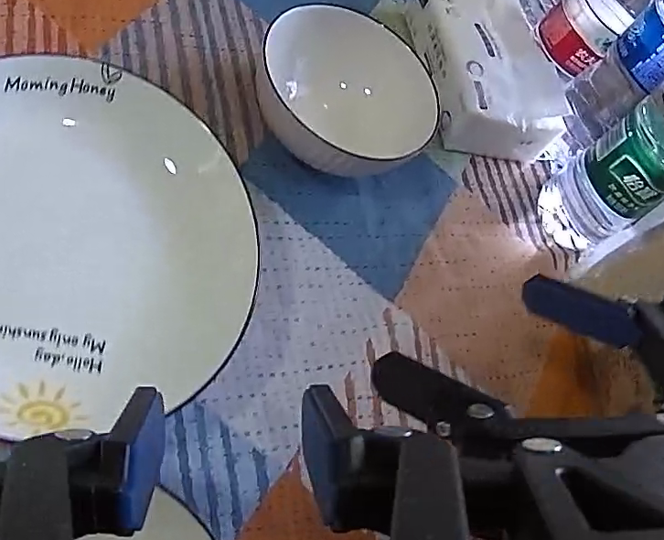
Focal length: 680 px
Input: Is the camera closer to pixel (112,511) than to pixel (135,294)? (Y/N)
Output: Y
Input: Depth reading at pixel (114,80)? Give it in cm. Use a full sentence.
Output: The camera sees pixel (114,80) at a depth of 34.2 cm.
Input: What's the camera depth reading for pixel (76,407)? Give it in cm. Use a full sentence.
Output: Pixel (76,407) appears at a camera distance of 28.5 cm.
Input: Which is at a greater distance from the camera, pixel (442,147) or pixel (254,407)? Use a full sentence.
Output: Between pixel (254,407) and pixel (442,147), the one that lies farther from the camera is pixel (442,147).
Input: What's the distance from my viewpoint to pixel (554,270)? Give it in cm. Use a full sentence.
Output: In this image, the depth of pixel (554,270) is roughly 49.6 cm.
